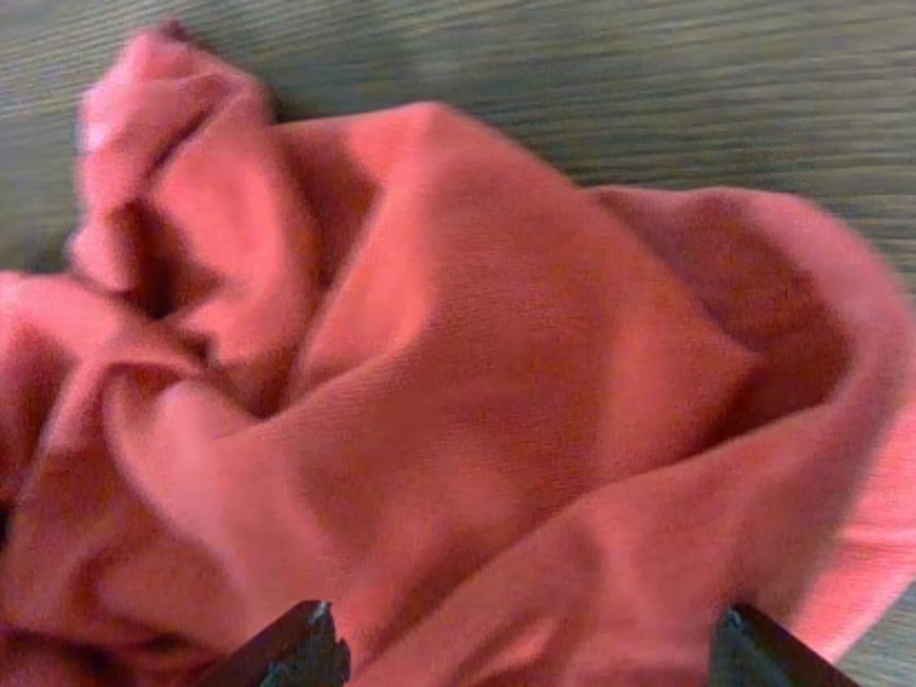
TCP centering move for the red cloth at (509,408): Left 0.1 inches / up 0.6 inches
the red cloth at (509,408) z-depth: 4.9 inches
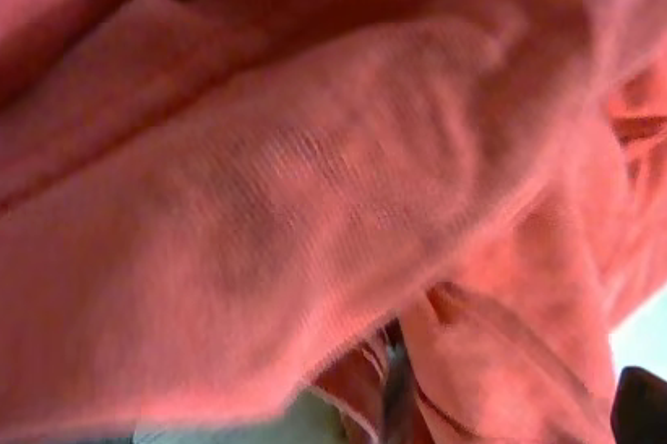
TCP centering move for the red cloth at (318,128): Left 0.2 inches / up 2.1 inches
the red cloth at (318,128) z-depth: 2.6 inches
